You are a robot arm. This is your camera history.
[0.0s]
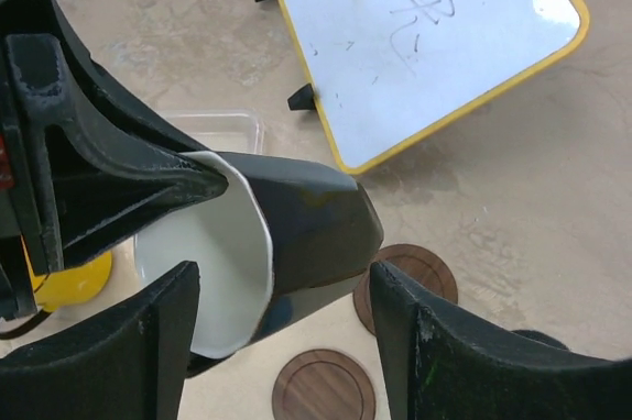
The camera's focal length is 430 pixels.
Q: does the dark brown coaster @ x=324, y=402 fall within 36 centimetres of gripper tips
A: Yes
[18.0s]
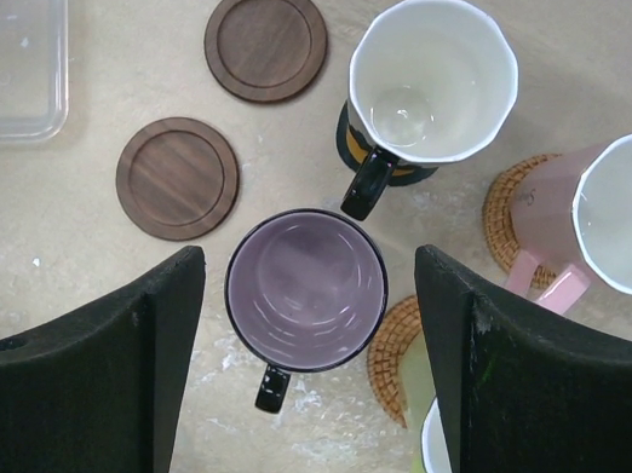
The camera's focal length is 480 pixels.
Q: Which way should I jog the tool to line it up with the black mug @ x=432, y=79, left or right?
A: Right
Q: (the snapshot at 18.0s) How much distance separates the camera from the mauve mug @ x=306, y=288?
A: 29.5 centimetres
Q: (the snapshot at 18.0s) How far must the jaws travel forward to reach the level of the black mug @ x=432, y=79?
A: 17.4 centimetres
